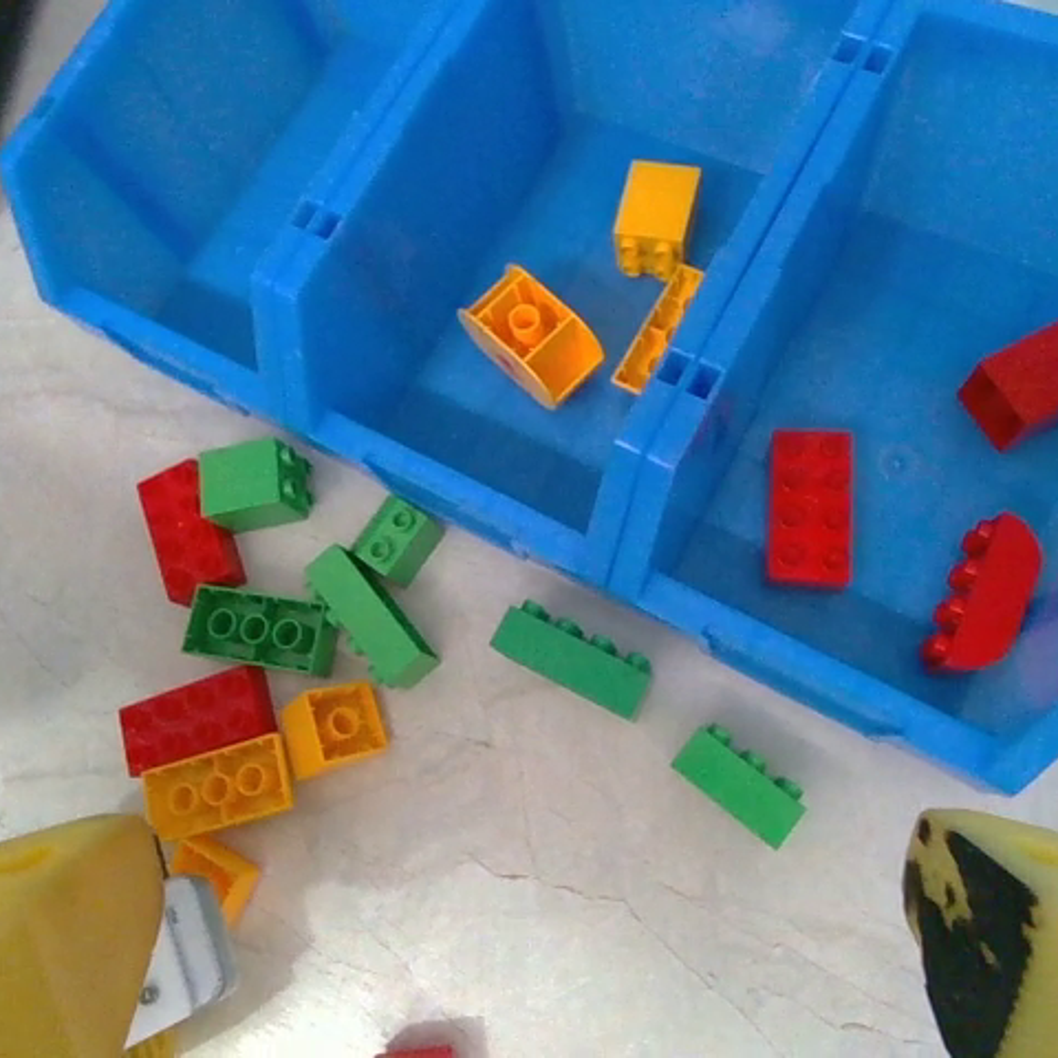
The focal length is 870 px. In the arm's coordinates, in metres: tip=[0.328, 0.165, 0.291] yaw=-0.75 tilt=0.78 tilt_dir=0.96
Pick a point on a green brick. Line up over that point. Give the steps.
Green brick: at (554, 649)
Spot straight below the gripper: (622, 825)
Gap right in the picture ≈ -0.022 m
Gap up in the picture ≈ 0.068 m
Picture right, in the arm's axes = (cos(yaw), sin(yaw)) = (cos(-0.75), sin(-0.75)) = (0.732, -0.682)
Picture up, in the arm's axes = (-sin(yaw), cos(yaw)) = (0.682, 0.732)
Move = gap right × picture right + gap up × picture up = -0.022 × (0.732, -0.682) + 0.068 × (0.682, 0.732) = (0.030, 0.065) m
Goal = tip + move = (0.328, 0.165) + (0.030, 0.065) = (0.358, 0.230) m
Distance to move = √(0.030² + 0.065²) = 0.072 m
Lined up before the move (within 0.02 m)? 0.072 ≥ 0.02, so no
